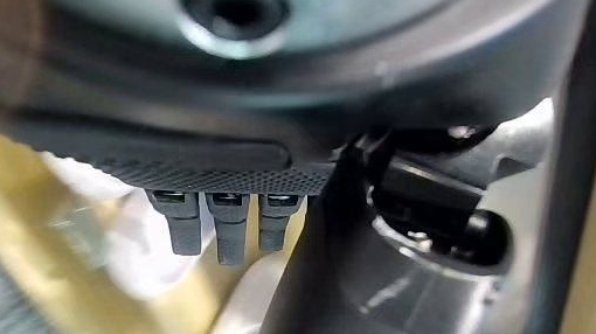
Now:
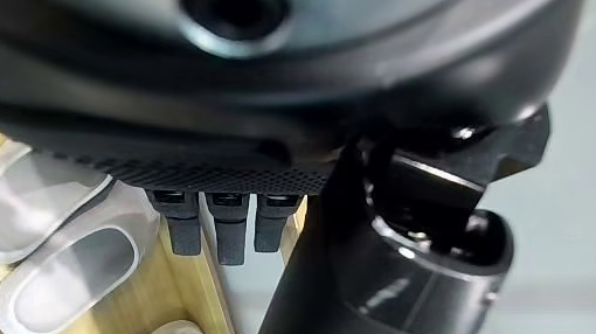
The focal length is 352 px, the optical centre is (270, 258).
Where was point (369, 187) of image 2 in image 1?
on the gripper
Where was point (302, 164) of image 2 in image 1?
on the gripper
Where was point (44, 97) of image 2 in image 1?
on the gripper
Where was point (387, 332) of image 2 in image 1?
on the gripper
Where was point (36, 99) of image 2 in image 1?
on the gripper
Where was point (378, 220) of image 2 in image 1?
on the gripper
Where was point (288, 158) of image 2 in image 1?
on the gripper
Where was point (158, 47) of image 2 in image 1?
on the gripper
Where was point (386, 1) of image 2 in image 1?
on the gripper
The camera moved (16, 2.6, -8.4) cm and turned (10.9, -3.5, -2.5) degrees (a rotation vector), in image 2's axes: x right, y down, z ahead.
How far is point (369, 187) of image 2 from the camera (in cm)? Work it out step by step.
Match in image 1: it moves with the camera, so can't triangulate
Depth ≈ 5.6 cm
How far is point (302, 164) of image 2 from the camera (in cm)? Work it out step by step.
Match in image 1: it moves with the camera, so can't triangulate
Depth ≈ 6.6 cm
